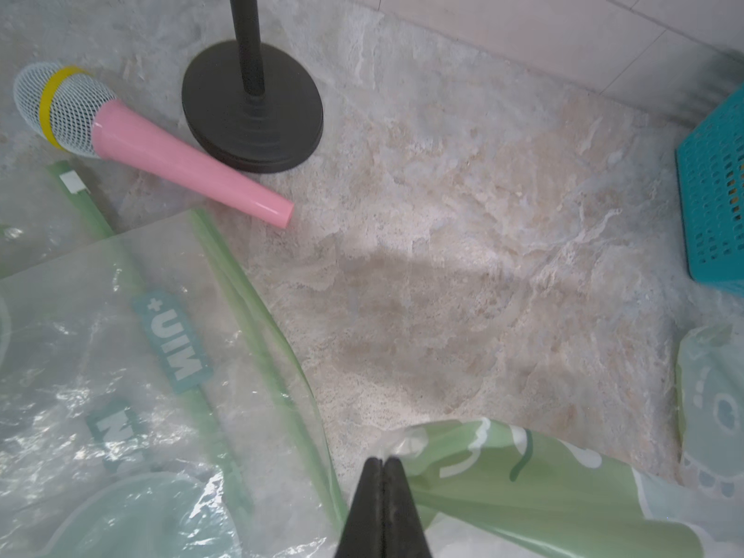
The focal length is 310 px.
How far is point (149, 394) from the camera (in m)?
0.208
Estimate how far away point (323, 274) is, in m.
0.258
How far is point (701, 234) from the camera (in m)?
0.370
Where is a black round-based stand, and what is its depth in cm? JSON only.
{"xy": [252, 101], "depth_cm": 25.5}
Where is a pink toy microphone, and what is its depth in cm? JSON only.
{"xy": [66, 103], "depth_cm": 19.4}
